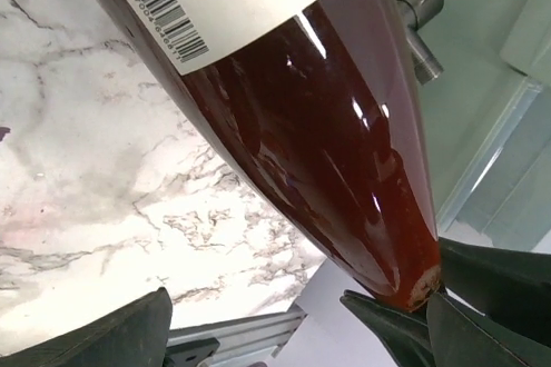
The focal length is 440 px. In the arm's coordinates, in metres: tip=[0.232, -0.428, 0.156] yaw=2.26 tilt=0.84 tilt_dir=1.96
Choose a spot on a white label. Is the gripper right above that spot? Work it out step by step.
White label: at (200, 16)
Spot straight below the gripper: (74, 98)
Gap right in the image ≈ 0.018 m
Gap up in the image ≈ 0.075 m
Image right, in the arm's axes = (cos(yaw), sin(yaw)) = (cos(2.26), sin(2.26)) = (-0.636, 0.772)
Image up, in the arm's axes = (-sin(yaw), cos(yaw)) = (-0.772, -0.636)
Move = gap right × image right + gap up × image up = 0.018 × (-0.636, 0.772) + 0.075 × (-0.772, -0.636) = (-0.069, -0.034) m
New position = tip + move = (0.232, -0.428) + (-0.069, -0.034) = (0.163, -0.462) m
Length of the move = √((-0.069)² + (-0.034)²) = 0.077 m
Lined up (within 0.02 m)? 0.077 ≥ 0.02, so no
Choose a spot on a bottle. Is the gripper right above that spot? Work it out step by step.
Bottle: at (299, 91)
Spot straight below the gripper: (74, 98)
Gap right in the image ≈ 0.030 m
Gap up in the image ≈ 0.055 m
Image right, in the arm's axes = (cos(yaw), sin(yaw)) = (cos(2.26), sin(2.26)) = (-0.636, 0.772)
Image up, in the arm's axes = (-sin(yaw), cos(yaw)) = (-0.772, -0.636)
Move = gap right × image right + gap up × image up = 0.030 × (-0.636, 0.772) + 0.055 × (-0.772, -0.636) = (-0.062, -0.012) m
New position = tip + move = (0.232, -0.428) + (-0.062, -0.012) = (0.170, -0.440) m
Length of the move = √((-0.062)² + (-0.012)²) = 0.063 m
Lined up (within 0.02 m)? 0.063 ≥ 0.02, so no
